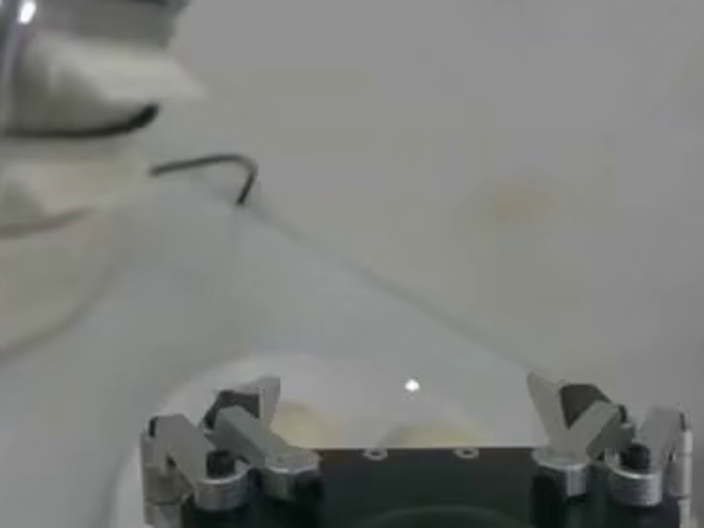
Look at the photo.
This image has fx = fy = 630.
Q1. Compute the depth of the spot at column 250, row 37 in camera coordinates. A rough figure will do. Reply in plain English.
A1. In this image, the depth of the spot at column 250, row 37 is roughly 654mm.

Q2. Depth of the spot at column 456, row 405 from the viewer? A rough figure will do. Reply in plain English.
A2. The camera sees the spot at column 456, row 405 at a depth of 524mm.

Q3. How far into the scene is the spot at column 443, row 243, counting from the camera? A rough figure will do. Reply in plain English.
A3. The spot at column 443, row 243 appears at a camera distance of 646mm.

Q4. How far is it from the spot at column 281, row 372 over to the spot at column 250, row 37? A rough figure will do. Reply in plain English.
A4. The distance separating the spot at column 281, row 372 and the spot at column 250, row 37 is roughly 383mm.

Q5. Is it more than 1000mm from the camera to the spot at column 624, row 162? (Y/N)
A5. N

